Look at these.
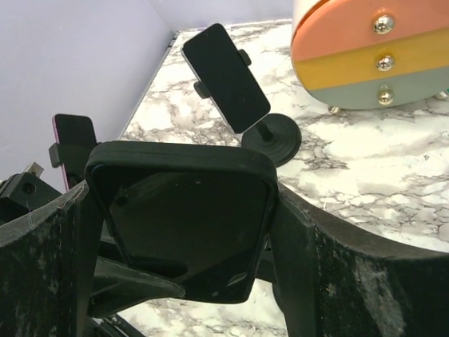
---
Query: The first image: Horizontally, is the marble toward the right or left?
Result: right
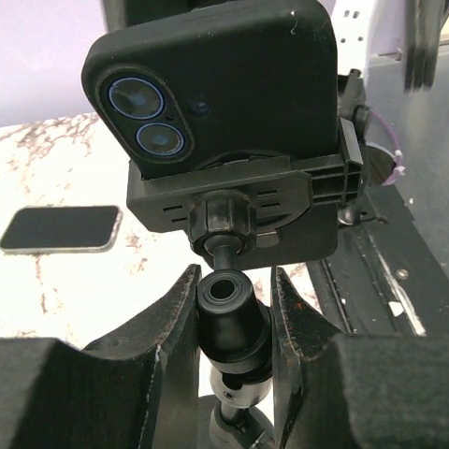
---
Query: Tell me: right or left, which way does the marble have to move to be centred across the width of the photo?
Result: right
